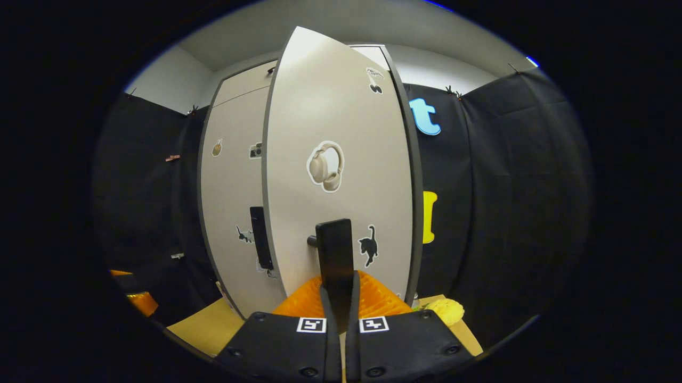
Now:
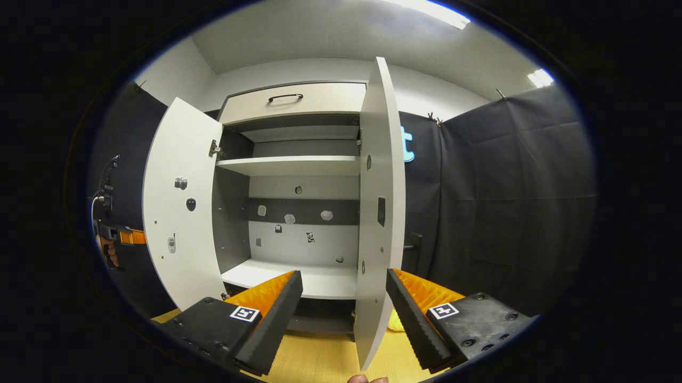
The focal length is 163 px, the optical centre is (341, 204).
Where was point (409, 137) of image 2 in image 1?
[432, 110]
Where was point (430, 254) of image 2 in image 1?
[465, 236]
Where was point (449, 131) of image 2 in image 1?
[471, 104]
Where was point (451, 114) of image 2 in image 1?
[469, 87]
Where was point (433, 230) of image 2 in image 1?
[469, 210]
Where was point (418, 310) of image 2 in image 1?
on the gripper
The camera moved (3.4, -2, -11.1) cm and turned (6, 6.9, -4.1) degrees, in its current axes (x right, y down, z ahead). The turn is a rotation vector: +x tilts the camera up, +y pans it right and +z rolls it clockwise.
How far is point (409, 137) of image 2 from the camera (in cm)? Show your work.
In image 1: (432, 110)
Lens distortion: too large to triangulate
Depth by eye ≈ 72.4 cm
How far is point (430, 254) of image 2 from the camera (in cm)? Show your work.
In image 1: (465, 236)
Lens distortion: too large to triangulate
Depth by eye ≈ 72.9 cm
